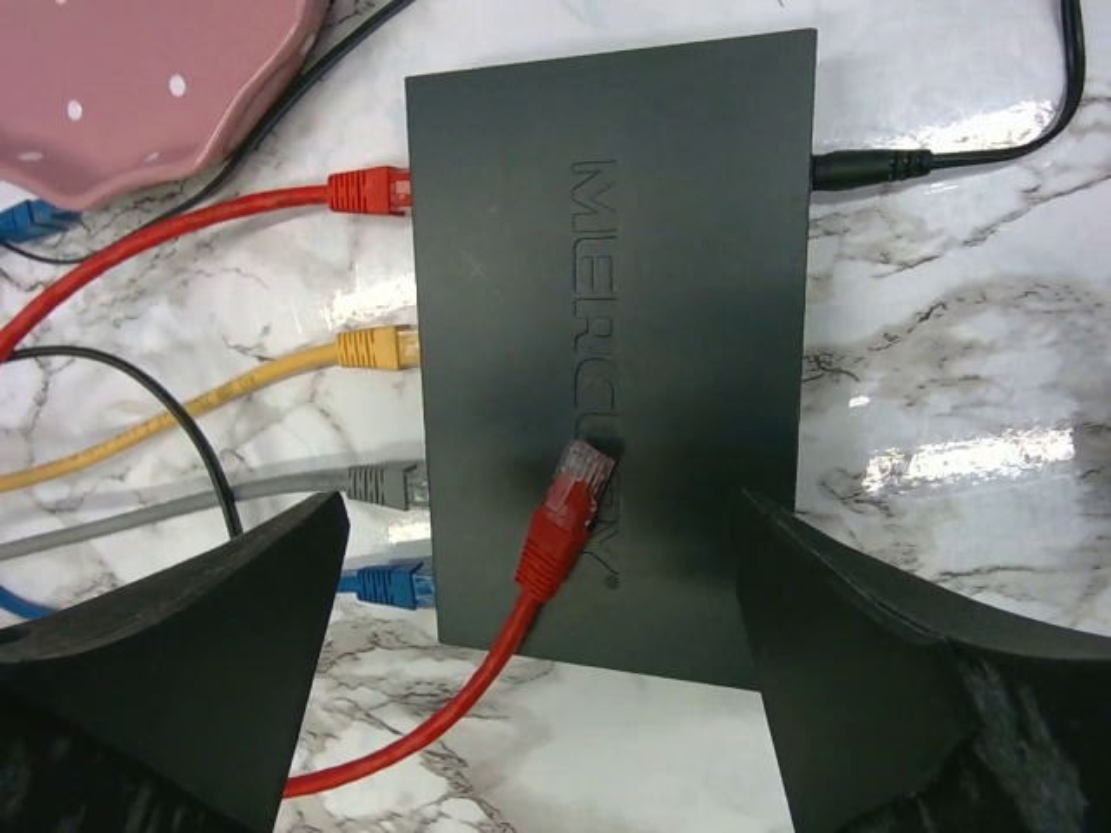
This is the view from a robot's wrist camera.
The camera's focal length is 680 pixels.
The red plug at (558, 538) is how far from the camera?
~17 centimetres
